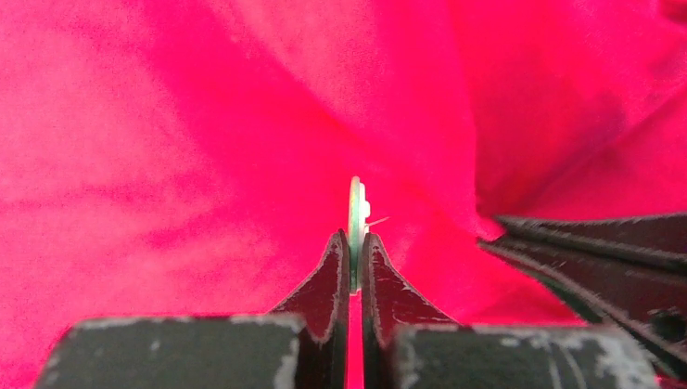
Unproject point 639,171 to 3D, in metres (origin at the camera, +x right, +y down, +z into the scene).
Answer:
(0.129, -0.010, 0.167)

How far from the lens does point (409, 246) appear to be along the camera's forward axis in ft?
0.571

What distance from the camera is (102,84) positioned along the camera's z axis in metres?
0.163

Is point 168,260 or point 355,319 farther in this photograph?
point 168,260

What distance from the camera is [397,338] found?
3.4cm

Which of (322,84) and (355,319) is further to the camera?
(322,84)

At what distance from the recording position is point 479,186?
6.74 inches

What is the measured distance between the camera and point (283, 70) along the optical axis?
162 millimetres

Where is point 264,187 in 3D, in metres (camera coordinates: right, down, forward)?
(-0.033, -0.003, 0.170)

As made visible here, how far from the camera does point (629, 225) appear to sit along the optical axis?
11.7cm

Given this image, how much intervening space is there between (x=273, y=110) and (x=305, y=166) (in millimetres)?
26

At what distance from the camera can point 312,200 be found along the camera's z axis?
171mm

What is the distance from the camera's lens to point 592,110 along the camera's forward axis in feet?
0.544

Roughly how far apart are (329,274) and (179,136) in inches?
3.94

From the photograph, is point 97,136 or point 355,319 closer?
point 355,319

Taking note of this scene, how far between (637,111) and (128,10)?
8.40 inches

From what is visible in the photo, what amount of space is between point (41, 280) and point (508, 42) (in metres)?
0.221

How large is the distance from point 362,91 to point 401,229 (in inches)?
2.38

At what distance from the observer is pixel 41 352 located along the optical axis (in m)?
0.180

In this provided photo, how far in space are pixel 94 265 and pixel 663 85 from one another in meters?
0.256

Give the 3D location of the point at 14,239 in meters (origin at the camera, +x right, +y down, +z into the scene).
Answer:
(-0.137, 0.019, 0.172)
